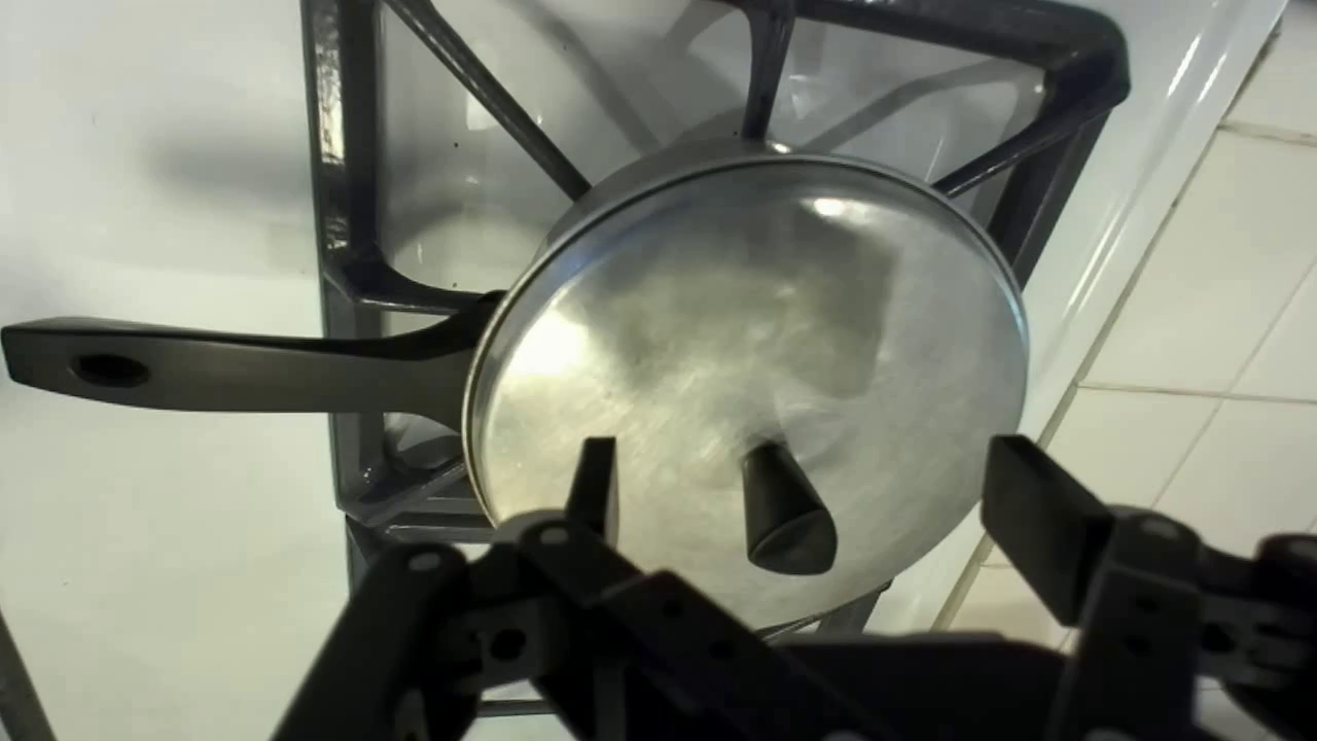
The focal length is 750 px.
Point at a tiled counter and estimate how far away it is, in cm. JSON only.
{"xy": [1205, 288], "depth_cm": 32.4}
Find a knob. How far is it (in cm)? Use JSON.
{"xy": [788, 509], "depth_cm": 18.3}
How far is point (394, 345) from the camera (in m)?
0.204
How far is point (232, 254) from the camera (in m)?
0.259
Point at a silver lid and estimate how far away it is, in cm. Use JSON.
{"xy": [735, 376], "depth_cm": 19.3}
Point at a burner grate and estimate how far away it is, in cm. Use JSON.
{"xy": [355, 154], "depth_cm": 24.4}
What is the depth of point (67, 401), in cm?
28.1
